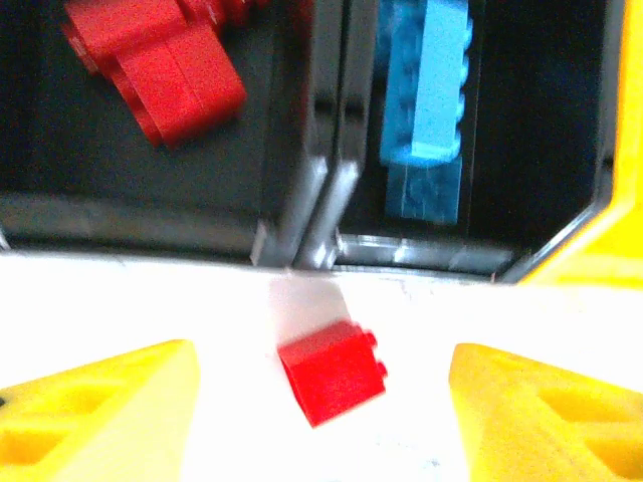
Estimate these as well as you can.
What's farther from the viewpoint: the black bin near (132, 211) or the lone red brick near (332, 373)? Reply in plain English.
The lone red brick is the farther one.

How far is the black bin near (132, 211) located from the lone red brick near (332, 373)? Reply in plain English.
My estimate is 10.7 cm.

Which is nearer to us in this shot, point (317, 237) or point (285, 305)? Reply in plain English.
That would be point (317, 237).

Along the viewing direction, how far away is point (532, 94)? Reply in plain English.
Roughly 18.9 cm from the viewpoint.

